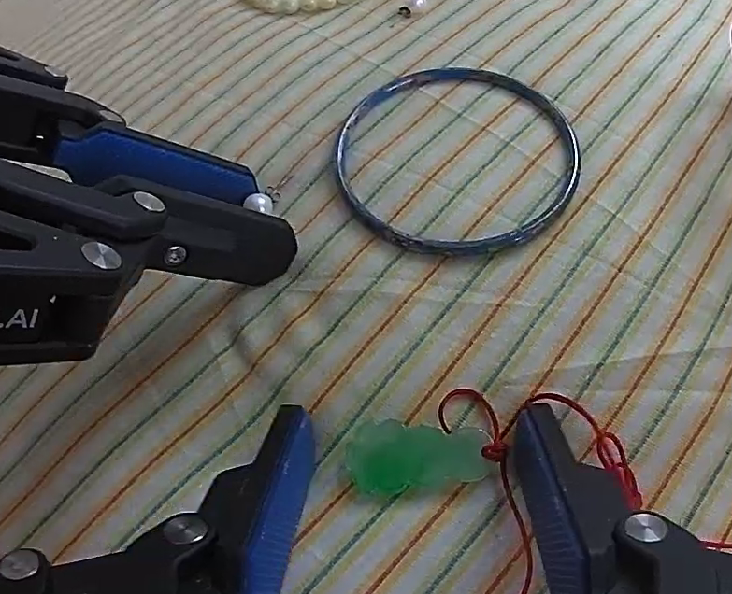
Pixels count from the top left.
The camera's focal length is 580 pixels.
(1) How much greater is the camera distance to the surface at (441, 239) than to the surface at (605, 391)?
Solution: Along the optical axis, the surface at (441, 239) lies beyond the surface at (605, 391) by 2.5 centimetres.
(2) Pick the nearer of the surface at (326, 496) and the surface at (696, 18).
Solution: The nearer to the camera, of the surface at (326, 496) and the surface at (696, 18), is the surface at (326, 496).
(3) Estimate depth: the surface at (650, 416).
Solution: Looking through the camera, the surface at (650, 416) is about 11.4 centimetres away.
